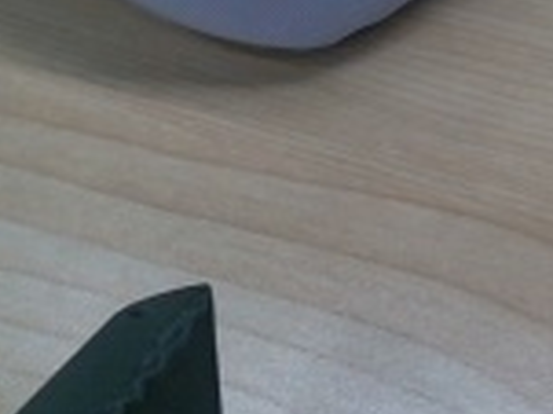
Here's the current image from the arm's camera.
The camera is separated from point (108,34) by 0.177m.
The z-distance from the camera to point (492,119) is 0.146m.
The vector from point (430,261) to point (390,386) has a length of 0.023m.
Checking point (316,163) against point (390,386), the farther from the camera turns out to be point (316,163).
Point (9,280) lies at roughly 0.144m from the camera.
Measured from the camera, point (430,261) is 0.130m away.
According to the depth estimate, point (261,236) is 0.140m from the camera.
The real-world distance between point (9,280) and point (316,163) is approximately 0.056m.
